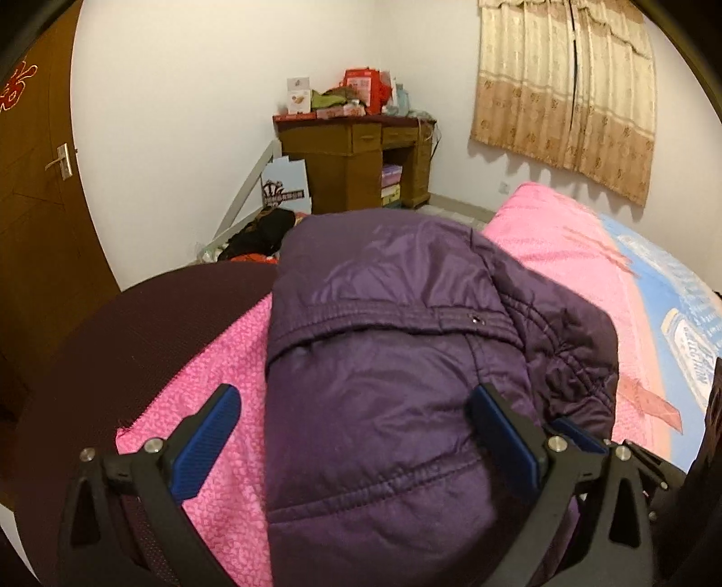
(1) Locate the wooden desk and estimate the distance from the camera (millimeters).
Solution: (356, 158), 1226 mm
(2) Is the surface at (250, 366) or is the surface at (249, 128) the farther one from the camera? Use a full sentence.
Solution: Comparing how far the surface at (250, 366) and the surface at (249, 128) are from the camera, the farther is the surface at (249, 128).
